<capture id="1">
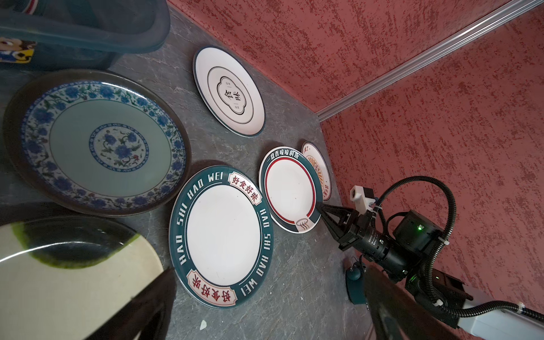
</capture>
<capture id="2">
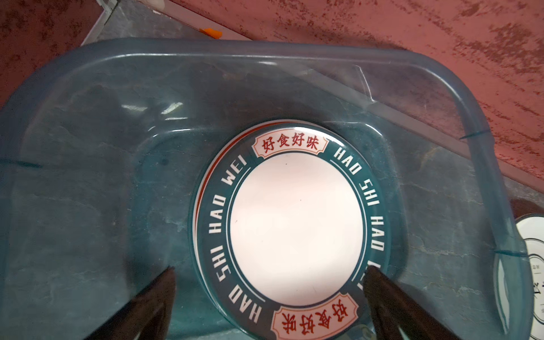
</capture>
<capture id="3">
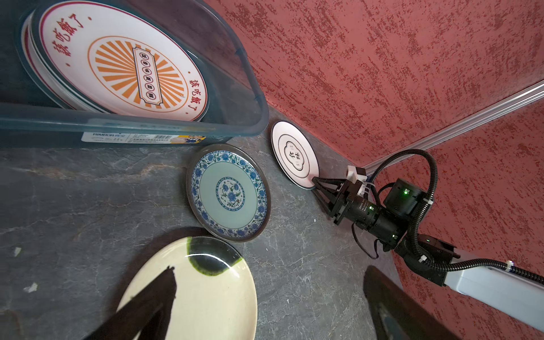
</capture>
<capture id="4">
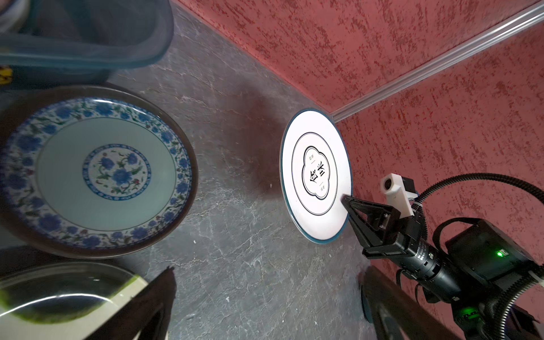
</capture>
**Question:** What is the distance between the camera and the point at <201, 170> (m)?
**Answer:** 0.261m

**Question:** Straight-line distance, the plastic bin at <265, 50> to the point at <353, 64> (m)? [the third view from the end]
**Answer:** 0.078m

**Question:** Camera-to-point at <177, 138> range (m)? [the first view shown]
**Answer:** 0.261m

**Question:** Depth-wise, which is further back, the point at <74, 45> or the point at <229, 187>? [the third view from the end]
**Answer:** the point at <74, 45>

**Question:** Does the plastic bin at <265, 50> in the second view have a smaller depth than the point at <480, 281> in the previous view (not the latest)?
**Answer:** yes

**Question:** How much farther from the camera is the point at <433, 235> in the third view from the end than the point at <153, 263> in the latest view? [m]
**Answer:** 0.050m

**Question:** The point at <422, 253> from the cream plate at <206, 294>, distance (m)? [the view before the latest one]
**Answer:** 0.341m

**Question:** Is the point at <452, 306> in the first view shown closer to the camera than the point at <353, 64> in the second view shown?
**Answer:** no

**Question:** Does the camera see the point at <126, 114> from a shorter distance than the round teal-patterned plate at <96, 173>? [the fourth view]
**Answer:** no

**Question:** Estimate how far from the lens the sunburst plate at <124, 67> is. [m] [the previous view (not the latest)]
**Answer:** 0.236m

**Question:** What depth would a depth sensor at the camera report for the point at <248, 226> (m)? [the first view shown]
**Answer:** 0.322m

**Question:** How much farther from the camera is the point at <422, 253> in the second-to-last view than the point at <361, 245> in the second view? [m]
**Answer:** 0.122m

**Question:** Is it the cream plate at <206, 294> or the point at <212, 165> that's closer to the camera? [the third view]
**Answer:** the cream plate at <206, 294>

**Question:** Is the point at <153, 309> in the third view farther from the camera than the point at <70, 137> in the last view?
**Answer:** no

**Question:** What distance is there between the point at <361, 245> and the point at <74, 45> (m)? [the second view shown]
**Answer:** 0.413m

